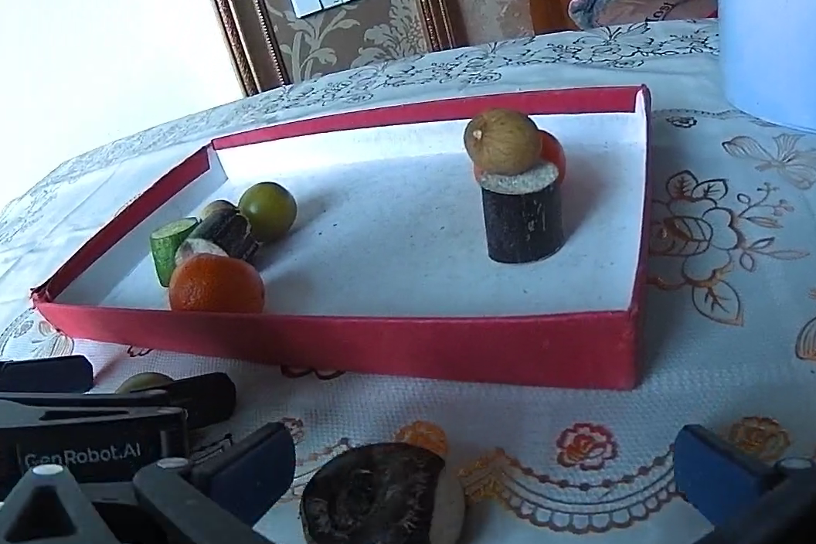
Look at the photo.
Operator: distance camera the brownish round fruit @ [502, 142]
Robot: About 0.213 m
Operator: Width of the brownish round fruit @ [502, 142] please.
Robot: About 0.030 m
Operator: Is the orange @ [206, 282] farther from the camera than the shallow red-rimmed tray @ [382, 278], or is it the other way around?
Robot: The shallow red-rimmed tray
